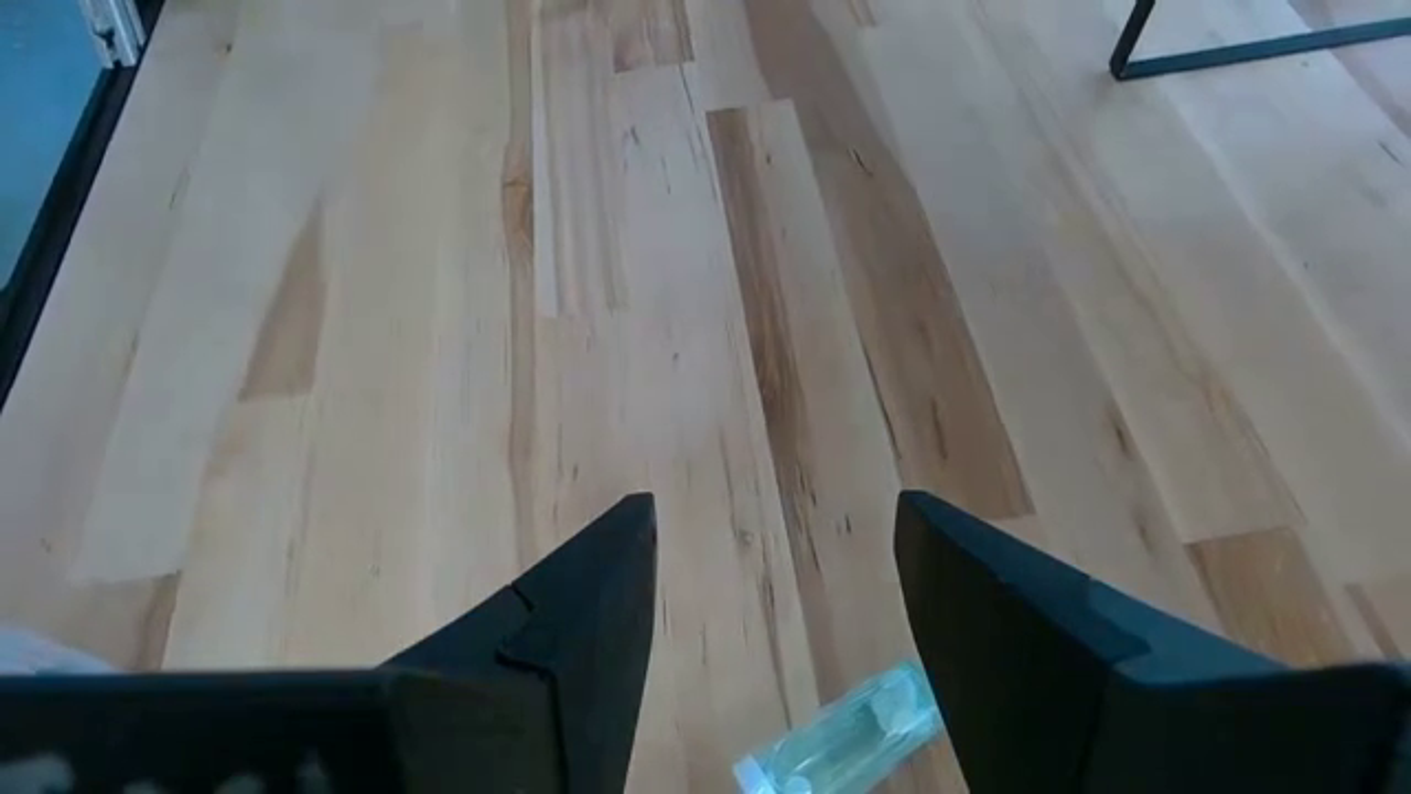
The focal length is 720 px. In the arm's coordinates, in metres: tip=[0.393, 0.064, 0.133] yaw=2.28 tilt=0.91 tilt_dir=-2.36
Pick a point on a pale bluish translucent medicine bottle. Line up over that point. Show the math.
Pale bluish translucent medicine bottle: at (841, 753)
Spot straight below the gripper: (791, 680)
Offset right in the picture ~ 0.013 m
Offset up in the picture ~ -0.022 m
Picture right, in the arm's axes = (cos(yaw), sin(yaw)) = (cos(2.28), sin(2.28)) = (-0.651, 0.759)
Picture up, in the arm's axes = (-sin(yaw), cos(yaw)) = (-0.759, -0.651)
Move = offset right * picture right + offset up * picture up = 0.013 * (-0.651, 0.759) + (-0.022) * (-0.759, -0.651) = (0.008, 0.024) m
New position = tip + move = (0.393, 0.064) + (0.008, 0.024) = (0.401, 0.088) m
Length of the move = sqrt(0.008**2 + 0.024**2) = 0.025 m
Lined up to begin with (within 0.02 m)? 0.025 >= 0.02, so no
